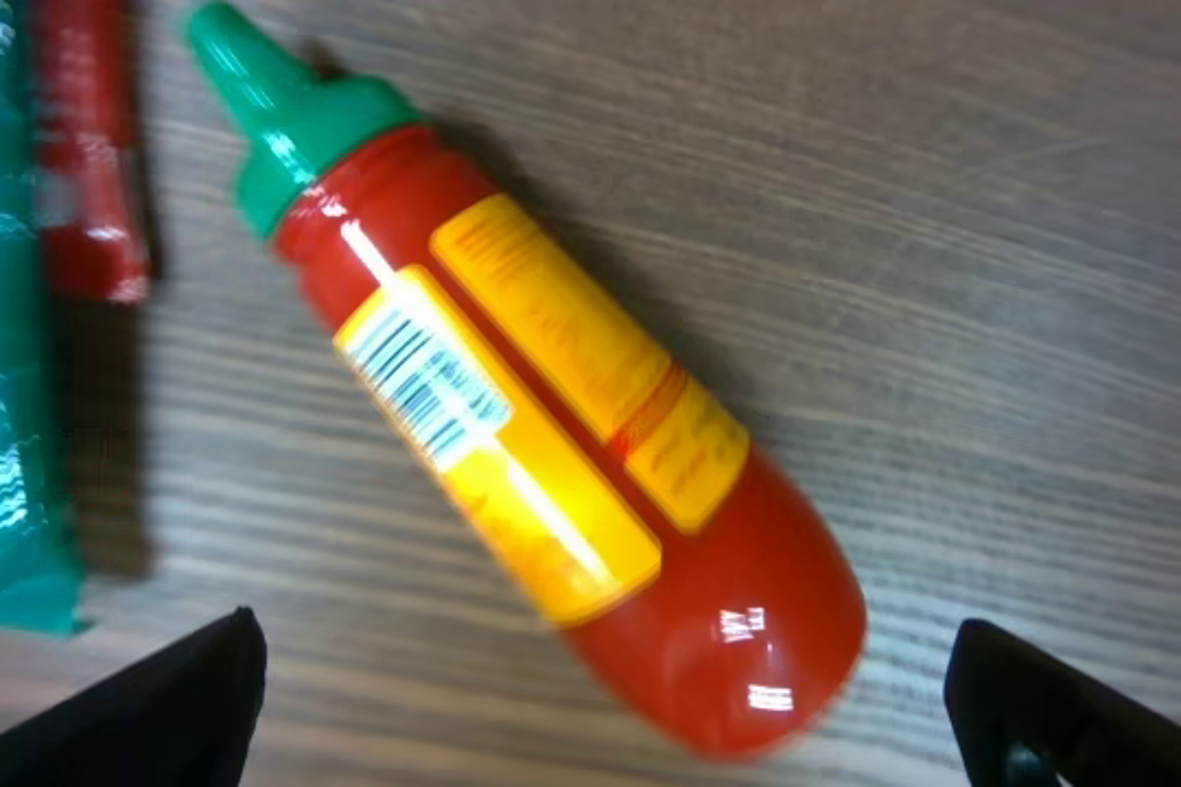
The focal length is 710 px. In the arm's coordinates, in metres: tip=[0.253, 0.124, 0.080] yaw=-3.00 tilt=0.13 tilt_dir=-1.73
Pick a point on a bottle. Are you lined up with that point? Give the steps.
Bottle: pixel (668, 549)
Where the gripper would land: (598, 532)
Gap right in the image ≈ 0.013 m
Gap up in the image ≈ -0.003 m
Image right, in the arm's axes = (cos(yaw), sin(yaw)) = (cos(-3.00), sin(-3.00)) = (-0.990, -0.141)
Image up, in the arm's axes = (-sin(yaw), cos(yaw)) = (0.141, -0.990)
Move = gap right × image right + gap up × image up = 0.013 × (-0.990, -0.141) + (-0.003) × (0.141, -0.990) = (-0.013, 0.001) m
Target = tip + move = (0.253, 0.124) + (-0.013, 0.001) = (0.240, 0.125) m
Distance to move = √((-0.013)² + 0.001²) = 0.013 m
Lined up (within 0.02 m)? 0.013 < 0.02, so yes
